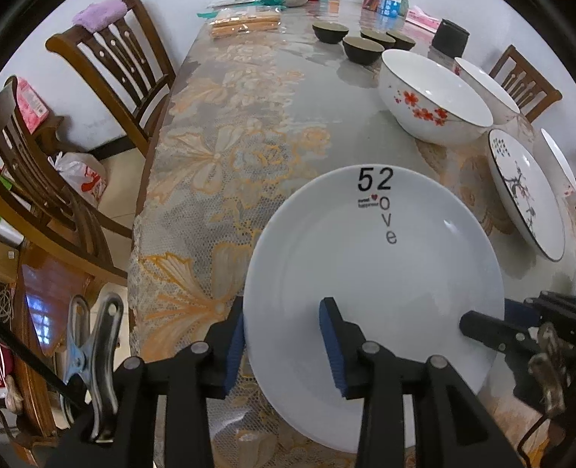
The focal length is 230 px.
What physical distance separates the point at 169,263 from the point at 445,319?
19.4 cm

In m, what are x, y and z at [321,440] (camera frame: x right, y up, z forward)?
(0.017, -0.102, 0.080)

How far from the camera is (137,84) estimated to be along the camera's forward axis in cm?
54.1

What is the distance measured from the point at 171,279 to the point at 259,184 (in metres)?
0.092

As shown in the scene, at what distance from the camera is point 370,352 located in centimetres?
7.2

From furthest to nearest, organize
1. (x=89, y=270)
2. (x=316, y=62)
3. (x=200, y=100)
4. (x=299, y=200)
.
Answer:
(x=89, y=270) > (x=316, y=62) > (x=200, y=100) > (x=299, y=200)

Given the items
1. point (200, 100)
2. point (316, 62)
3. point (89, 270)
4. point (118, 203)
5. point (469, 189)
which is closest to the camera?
point (469, 189)

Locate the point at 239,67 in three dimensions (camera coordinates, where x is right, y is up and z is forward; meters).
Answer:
(-0.062, 0.219, 0.242)

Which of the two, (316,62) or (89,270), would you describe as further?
(89,270)

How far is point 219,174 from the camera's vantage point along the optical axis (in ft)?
0.561

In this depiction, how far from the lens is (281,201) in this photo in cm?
16.2

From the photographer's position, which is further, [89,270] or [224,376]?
[89,270]

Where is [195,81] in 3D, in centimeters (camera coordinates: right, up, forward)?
(-11.5, 19.5, 23.0)

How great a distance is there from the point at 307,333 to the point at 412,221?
0.103 metres

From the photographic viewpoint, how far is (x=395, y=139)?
19.3 centimetres

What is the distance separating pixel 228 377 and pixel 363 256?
4.15 inches

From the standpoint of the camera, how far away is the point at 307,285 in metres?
0.128

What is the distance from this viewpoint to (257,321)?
0.346 feet

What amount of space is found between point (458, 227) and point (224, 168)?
184 millimetres

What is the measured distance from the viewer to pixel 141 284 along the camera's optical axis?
0.449 feet

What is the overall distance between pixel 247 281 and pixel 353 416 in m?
0.100

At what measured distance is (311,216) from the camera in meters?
0.135

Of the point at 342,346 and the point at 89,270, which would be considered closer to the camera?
the point at 342,346
